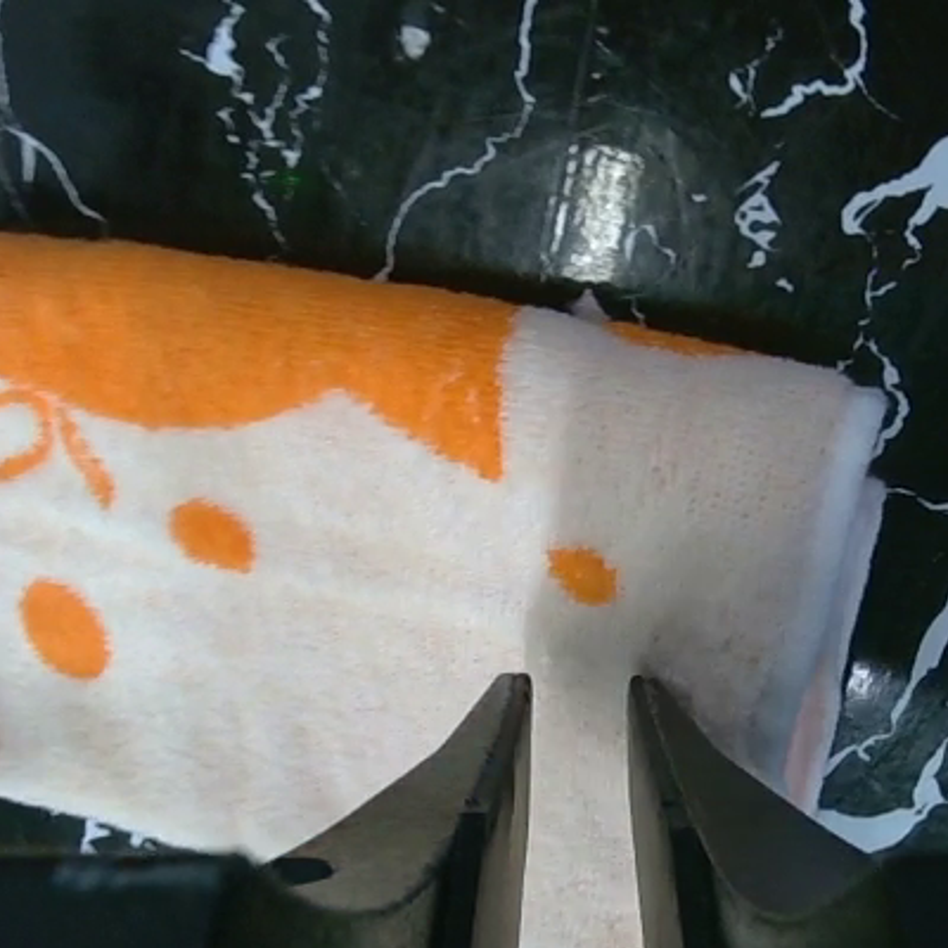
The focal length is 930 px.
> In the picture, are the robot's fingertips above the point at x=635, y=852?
yes
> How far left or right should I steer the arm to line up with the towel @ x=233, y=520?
63 mm left
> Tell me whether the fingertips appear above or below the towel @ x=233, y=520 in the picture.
below
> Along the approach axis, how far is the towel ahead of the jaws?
37 mm
